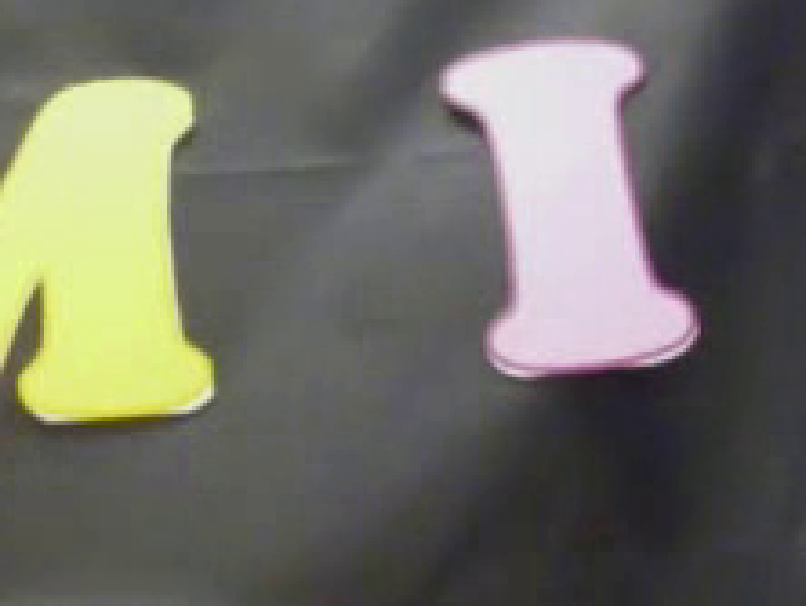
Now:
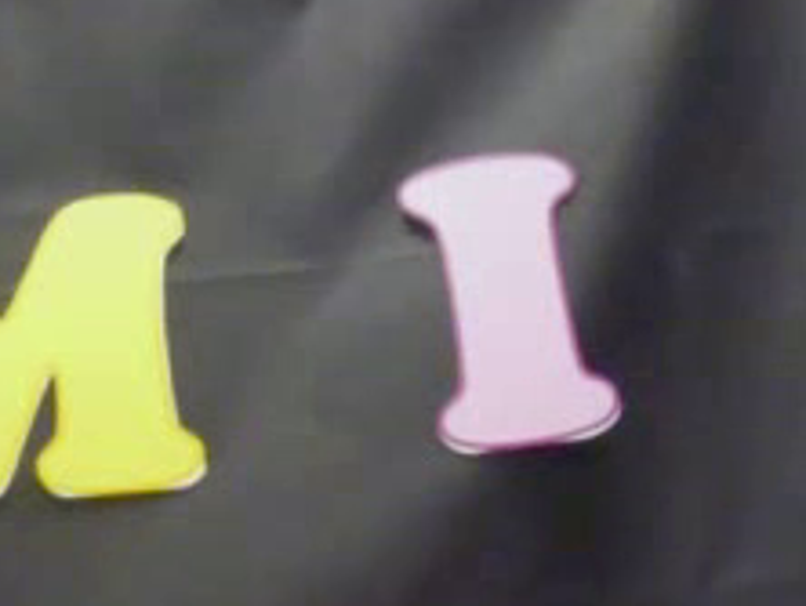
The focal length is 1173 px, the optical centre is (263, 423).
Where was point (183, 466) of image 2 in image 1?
[188, 386]
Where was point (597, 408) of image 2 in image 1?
[670, 327]
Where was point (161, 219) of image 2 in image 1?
[169, 107]
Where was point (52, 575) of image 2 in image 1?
[37, 512]
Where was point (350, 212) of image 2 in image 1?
[386, 103]
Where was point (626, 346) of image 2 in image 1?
[701, 262]
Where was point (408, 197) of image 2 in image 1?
[452, 86]
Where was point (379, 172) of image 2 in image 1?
[419, 60]
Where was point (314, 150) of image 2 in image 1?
[345, 36]
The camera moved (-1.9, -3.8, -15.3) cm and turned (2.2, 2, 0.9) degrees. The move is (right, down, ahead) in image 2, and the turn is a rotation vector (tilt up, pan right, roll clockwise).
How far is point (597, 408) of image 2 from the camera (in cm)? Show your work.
Same point in image 1: (670, 327)
Lens distortion: too large to triangulate
Depth ≈ 106.2 cm
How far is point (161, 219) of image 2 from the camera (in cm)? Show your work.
Same point in image 1: (169, 107)
Lens distortion: too large to triangulate
Depth ≈ 110.9 cm
